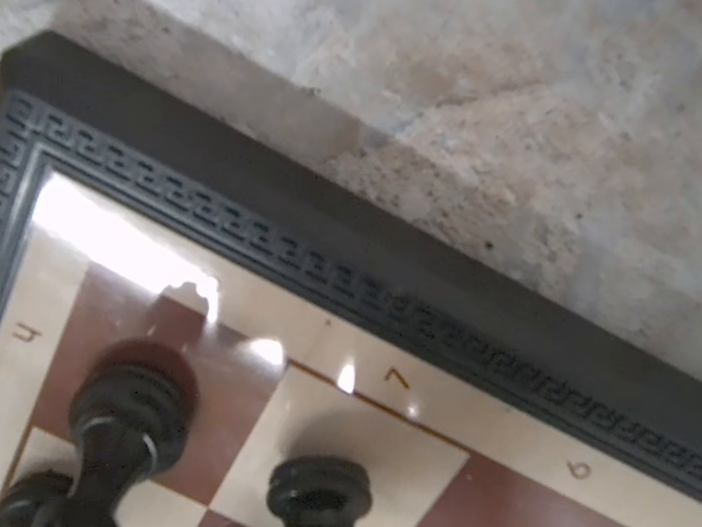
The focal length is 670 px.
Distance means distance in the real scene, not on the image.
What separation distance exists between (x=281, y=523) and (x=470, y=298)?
44mm

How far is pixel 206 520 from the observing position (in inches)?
4.55

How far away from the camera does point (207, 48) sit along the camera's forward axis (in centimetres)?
9.6

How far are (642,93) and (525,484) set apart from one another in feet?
0.19

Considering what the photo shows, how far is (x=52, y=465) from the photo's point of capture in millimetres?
111

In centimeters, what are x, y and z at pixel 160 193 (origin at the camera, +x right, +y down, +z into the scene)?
(-2.6, -0.9, 8.9)

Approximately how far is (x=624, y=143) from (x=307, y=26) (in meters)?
0.05

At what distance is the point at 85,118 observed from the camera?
0.09 metres

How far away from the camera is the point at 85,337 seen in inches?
3.93

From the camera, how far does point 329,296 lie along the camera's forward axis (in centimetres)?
9.6

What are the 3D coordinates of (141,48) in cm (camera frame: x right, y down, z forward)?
(-3.1, -3.0, 9.6)

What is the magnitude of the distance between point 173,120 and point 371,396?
47 millimetres

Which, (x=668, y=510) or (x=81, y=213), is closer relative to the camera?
(x=81, y=213)

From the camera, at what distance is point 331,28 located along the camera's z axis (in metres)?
0.09

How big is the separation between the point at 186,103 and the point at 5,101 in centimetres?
2.4

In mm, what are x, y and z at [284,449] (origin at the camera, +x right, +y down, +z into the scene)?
(-11, 27, 108)

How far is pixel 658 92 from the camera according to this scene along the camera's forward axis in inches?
3.83

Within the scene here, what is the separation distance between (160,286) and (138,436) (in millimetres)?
21

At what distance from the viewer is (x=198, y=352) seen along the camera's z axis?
0.10 m
